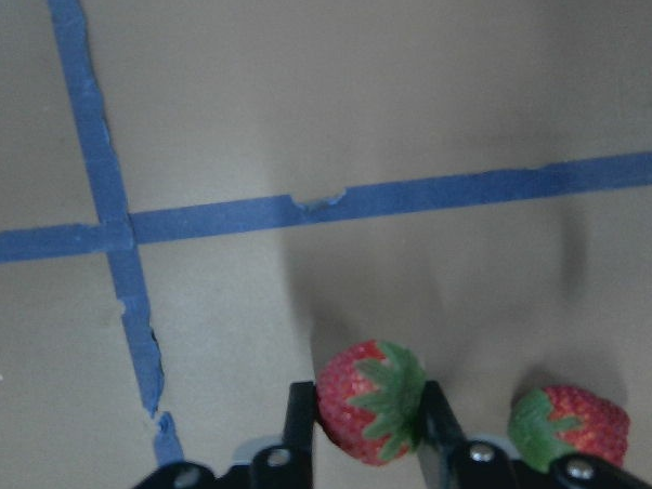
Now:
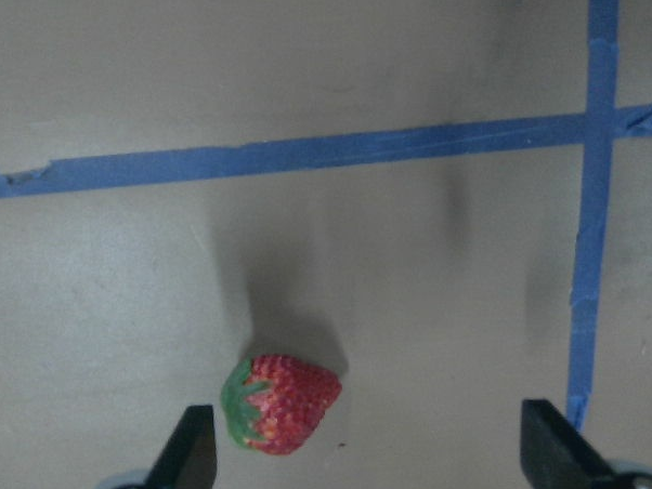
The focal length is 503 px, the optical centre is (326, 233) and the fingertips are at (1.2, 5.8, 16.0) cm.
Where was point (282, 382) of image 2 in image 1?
[593, 418]
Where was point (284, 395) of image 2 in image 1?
[600, 433]
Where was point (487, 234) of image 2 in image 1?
out of view
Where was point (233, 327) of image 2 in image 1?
[510, 355]
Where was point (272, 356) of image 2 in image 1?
[564, 388]
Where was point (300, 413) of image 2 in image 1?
[617, 451]
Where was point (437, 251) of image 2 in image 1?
out of view
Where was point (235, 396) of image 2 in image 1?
[542, 432]
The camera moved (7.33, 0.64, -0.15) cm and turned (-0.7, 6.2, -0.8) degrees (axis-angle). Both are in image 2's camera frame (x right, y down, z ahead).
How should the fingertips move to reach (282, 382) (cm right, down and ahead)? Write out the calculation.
In image 1: (593, 418)
Lens distortion: small
Corrected for the turn = (593, 418) rotated by (0.7, -6.2, 0.8) degrees = (523, 405)
Parallax in x = 523 - 282 = 241 px
Pixels from centre = 523 - 326 = 197 px
Depth = (focal length * move right - pixels from centre * move ahead) / parallax = (503 * 7.33 - 197 * (-0.15)) / 241 = (3686.99 - (-29.55)) / 241 = 3716.54 / 241 = 15.4 cm
Right of the camera = (x - centre x) * depth / focal length = (282 - 326) * 15.4 / 503 = -1.3 cm
Down from the camera = (y - centre y) * depth / focal length = (382 - 233) * 15.4 / 503 = 4.6 cm
Offset = (right, down, depth) - fingertips = (-1.3, 4.6, 15.4) - (1.2, 5.8, 16.0) = (-2.5, -1.2, -0.6) cm
Between the fingers? maybe
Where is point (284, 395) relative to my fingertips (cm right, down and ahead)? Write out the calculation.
In image 1: (600, 433)
Lens distortion: small
Corrected for the turn = (600, 433) rotated by (0.7, -6.2, 0.8) degrees = (529, 419)
Parallax in x = 529 - 284 = 245 px
Pixels from centre = 529 - 326 = 203 px
Depth = (focal length * move right - pixels from centre * move ahead) / parallax = (503 * 7.33 - 203 * (-0.15)) / 245 = (3686.99 - (-30.45)) / 245 = 3717.44 / 245 = 15.2 cm
Right of the camera = (x - centre x) * depth / focal length = (284 - 326) * 15.2 / 503 = -1.3 cm
Down from the camera = (y - centre y) * depth / focal length = (395 - 233) * 15.2 / 503 = 4.9 cm
Offset = (right, down, depth) - fingertips = (-1.3, 4.9, 15.2) - (1.2, 5.8, 16.0) = (-2.5, -0.9, -0.8) cm
Between the fingers? maybe
